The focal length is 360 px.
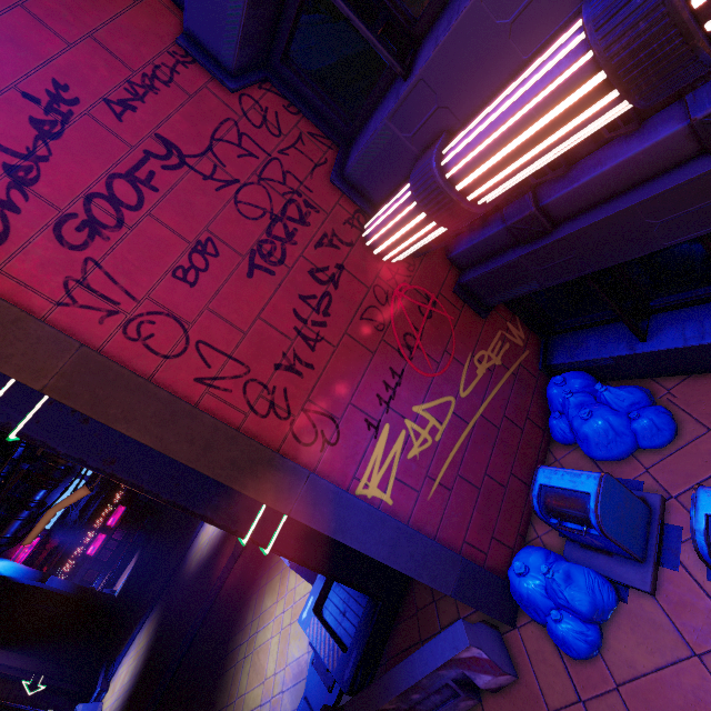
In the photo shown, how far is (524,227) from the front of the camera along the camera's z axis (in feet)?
14.7

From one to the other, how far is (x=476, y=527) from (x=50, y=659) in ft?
96.2

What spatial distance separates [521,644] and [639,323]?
477cm

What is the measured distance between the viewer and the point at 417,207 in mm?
4035

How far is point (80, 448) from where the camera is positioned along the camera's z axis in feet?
15.8

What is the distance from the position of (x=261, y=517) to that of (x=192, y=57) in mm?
6348

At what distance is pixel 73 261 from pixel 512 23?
429cm

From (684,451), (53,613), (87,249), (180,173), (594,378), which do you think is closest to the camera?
(87,249)

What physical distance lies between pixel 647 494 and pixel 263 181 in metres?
6.22

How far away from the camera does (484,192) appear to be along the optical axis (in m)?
3.56

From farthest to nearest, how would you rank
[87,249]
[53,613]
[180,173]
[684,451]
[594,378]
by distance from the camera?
[53,613]
[594,378]
[684,451]
[180,173]
[87,249]

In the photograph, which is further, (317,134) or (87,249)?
(317,134)

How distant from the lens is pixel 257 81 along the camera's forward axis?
4.51 metres

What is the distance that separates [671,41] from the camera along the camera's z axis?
209 centimetres

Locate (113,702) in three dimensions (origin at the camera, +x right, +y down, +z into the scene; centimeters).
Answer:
(-1084, 1557, 1595)

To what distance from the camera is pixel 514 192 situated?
4340mm

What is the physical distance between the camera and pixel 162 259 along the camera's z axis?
3.71 meters

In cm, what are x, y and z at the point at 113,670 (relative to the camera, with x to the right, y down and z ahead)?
(-1245, 1622, 1831)

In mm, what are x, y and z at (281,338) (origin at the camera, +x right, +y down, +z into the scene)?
(-869, -202, 4180)

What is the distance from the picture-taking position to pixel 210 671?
10812mm

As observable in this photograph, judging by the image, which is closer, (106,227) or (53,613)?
(106,227)

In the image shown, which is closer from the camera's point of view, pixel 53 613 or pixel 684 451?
pixel 684 451

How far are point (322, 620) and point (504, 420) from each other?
5950mm
